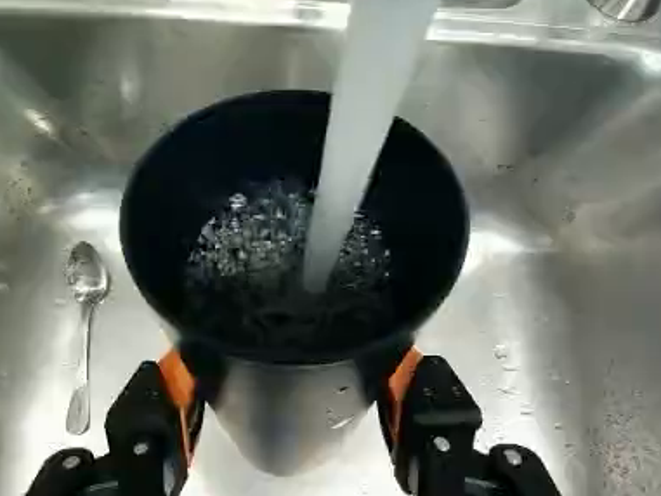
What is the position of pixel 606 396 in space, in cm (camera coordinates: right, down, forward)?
(22.7, 12.4, 36.3)

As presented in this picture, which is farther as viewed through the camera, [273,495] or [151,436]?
[273,495]

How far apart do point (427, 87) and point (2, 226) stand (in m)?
0.35

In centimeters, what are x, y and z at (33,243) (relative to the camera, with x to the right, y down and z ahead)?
(-27.4, -0.4, 35.6)

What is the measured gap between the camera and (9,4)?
0.759ft

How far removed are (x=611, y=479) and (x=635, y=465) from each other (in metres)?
0.03

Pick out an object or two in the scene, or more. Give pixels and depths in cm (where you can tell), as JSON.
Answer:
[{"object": "cup", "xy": [304, 432]}, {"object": "spoon", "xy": [84, 328], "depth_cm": 36.5}]

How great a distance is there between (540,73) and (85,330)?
1.379ft

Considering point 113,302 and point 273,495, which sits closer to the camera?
point 273,495

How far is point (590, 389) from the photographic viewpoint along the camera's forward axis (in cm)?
37.6

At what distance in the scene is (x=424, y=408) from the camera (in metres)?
0.13

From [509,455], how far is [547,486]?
0.45 inches

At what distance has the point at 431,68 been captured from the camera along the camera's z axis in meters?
0.29

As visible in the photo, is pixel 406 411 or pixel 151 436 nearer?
pixel 151 436

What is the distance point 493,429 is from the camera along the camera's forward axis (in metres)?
0.39

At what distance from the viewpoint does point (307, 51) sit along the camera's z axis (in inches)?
10.68

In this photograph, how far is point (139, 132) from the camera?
331mm

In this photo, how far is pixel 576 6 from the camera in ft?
0.94
